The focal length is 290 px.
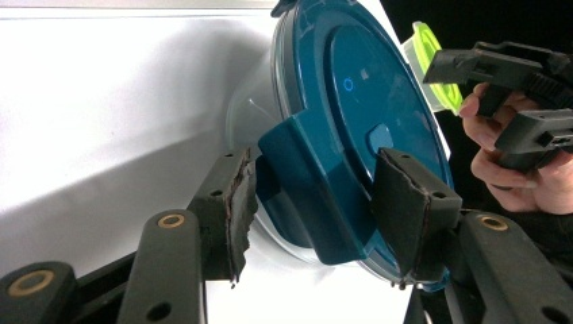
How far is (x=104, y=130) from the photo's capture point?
11.3 centimetres

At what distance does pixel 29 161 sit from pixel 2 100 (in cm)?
2.1

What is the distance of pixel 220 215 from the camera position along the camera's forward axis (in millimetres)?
70

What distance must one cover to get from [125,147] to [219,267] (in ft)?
0.236

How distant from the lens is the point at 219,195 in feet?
0.234

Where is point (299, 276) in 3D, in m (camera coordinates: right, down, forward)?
(0.007, 0.063, 0.162)

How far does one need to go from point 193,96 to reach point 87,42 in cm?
4.8

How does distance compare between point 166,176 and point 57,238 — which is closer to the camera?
point 57,238

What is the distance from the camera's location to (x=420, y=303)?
9.76 inches

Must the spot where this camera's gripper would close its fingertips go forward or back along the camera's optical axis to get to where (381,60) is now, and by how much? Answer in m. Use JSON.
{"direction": "forward", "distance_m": 0.044}

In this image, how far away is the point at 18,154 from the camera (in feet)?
0.303

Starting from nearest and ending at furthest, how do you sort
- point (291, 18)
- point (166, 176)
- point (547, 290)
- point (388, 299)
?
point (547, 290)
point (291, 18)
point (166, 176)
point (388, 299)

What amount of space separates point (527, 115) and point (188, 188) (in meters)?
0.177

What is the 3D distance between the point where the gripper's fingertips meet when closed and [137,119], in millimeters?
78

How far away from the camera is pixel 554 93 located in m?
0.208

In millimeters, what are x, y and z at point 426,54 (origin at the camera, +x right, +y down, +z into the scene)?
(138, -107, 289)

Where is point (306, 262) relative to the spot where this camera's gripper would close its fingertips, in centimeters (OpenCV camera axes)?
(0.2, 5.0, 5.5)

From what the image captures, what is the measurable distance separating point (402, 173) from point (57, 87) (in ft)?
0.398

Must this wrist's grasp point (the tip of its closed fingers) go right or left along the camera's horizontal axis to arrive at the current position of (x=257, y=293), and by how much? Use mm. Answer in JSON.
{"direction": "left", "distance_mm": 23}

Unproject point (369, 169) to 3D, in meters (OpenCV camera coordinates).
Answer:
(0.028, 0.002, 0.100)

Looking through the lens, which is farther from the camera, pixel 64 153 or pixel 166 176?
pixel 166 176

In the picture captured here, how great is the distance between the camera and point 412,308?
23.7 centimetres

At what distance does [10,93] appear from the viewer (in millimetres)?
96

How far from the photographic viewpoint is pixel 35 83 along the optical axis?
0.101 meters

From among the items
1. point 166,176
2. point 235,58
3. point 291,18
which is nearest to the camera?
point 291,18

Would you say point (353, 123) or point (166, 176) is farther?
point (166, 176)
